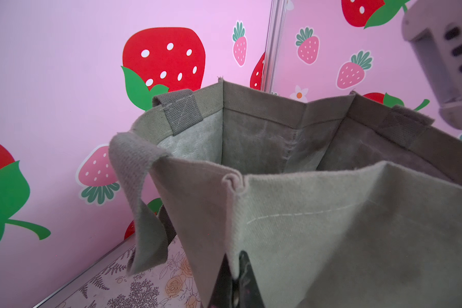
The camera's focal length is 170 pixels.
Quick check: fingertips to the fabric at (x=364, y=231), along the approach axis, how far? approx. 2.0 cm
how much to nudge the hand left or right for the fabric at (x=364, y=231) right by 8.4 cm
